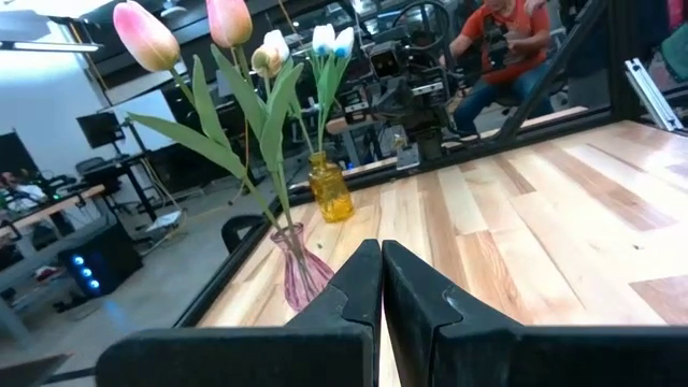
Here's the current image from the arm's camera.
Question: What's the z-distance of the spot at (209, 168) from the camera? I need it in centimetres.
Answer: 565.7 centimetres.

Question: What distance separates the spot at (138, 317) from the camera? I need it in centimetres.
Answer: 251.3 centimetres.

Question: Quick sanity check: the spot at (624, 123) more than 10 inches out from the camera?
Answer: Yes.

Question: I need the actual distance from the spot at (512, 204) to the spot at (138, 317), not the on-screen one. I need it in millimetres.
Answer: 2814 millimetres.

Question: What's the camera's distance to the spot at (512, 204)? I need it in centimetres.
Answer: 49.8 centimetres.

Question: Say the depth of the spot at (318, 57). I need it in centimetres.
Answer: 60.0 centimetres.

